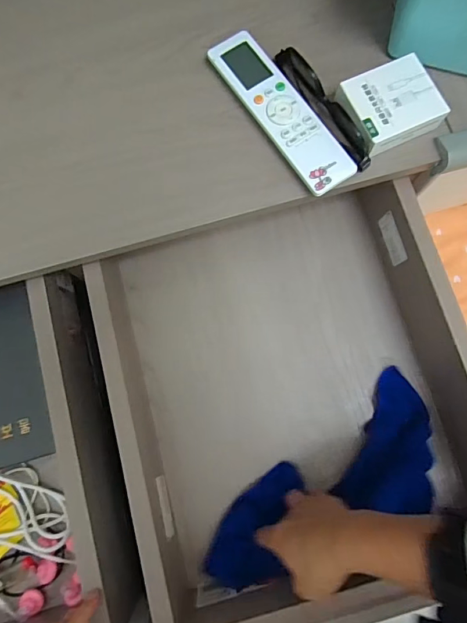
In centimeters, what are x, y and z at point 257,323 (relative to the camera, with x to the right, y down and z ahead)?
(2.9, 1.5, 51.0)

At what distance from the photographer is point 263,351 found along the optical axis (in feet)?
1.667

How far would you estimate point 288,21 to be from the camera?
0.435m

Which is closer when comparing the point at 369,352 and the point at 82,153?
the point at 82,153

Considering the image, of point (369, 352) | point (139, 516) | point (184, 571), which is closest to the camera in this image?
point (139, 516)

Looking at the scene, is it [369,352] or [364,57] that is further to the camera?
[369,352]

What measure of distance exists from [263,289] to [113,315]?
0.187 m

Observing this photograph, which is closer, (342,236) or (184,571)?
(184,571)

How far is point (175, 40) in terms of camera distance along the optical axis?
16.84 inches

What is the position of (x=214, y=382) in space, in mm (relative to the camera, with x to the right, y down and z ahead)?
(-24, 87, 513)

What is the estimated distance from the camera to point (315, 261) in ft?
1.753

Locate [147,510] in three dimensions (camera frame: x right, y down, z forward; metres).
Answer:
(-0.080, 0.184, 0.395)

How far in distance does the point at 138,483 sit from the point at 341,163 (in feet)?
1.168

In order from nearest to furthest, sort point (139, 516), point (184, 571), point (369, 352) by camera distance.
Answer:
point (139, 516)
point (184, 571)
point (369, 352)

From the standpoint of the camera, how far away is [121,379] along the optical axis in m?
0.414

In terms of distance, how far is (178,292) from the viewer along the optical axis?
1.683 feet

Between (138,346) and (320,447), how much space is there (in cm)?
24.5

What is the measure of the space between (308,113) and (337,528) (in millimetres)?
365

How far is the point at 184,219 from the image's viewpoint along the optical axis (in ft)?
1.382

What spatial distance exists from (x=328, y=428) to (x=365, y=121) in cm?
33.5

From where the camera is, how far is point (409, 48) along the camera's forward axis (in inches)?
15.32

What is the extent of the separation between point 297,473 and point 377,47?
1.544 feet

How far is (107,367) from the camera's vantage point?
1.359 feet
